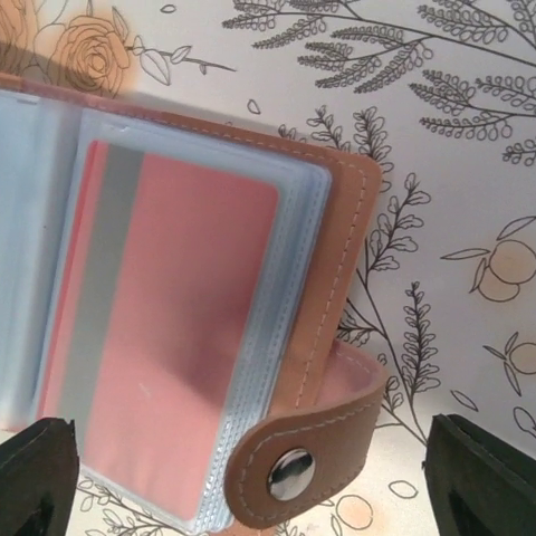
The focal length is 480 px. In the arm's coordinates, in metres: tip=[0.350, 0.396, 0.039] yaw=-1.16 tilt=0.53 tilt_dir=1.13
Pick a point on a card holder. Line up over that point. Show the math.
Card holder: pixel (101, 246)
Going straight down, the gripper lands at: (256, 442)
Gap right in the image ≈ -0.047 m
Gap up in the image ≈ 0.039 m
Image right, in the arm's axes = (cos(yaw), sin(yaw)) = (cos(-1.16), sin(-1.16)) = (0.399, -0.917)
Image up, in the arm's axes = (-sin(yaw), cos(yaw)) = (0.917, 0.399)
Move = gap right × image right + gap up × image up = -0.047 × (0.399, -0.917) + 0.039 × (0.917, 0.399) = (0.017, 0.059) m
Goal = tip + move = (0.350, 0.396) + (0.017, 0.059) = (0.367, 0.455) m
Distance to move = √(0.017² + 0.059²) = 0.061 m
Already lined up (within 0.02 m)? 0.061 ≥ 0.02, so no
